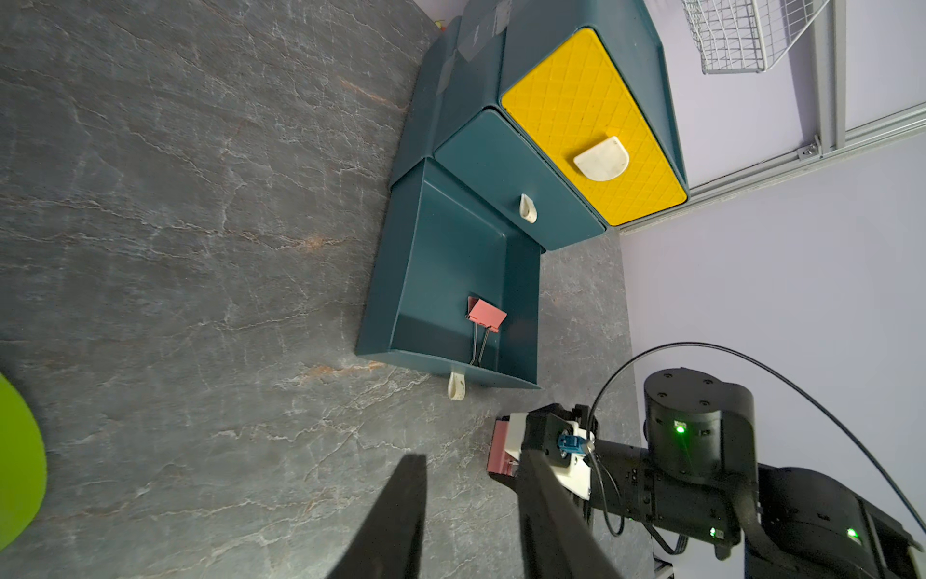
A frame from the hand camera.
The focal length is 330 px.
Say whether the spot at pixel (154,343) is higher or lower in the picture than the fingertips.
higher

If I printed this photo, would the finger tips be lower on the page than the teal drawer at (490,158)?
yes

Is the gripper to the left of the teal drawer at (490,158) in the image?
yes

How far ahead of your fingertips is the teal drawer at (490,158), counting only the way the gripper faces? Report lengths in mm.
about 230 mm

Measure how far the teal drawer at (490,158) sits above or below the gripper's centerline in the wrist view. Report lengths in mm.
53 mm up

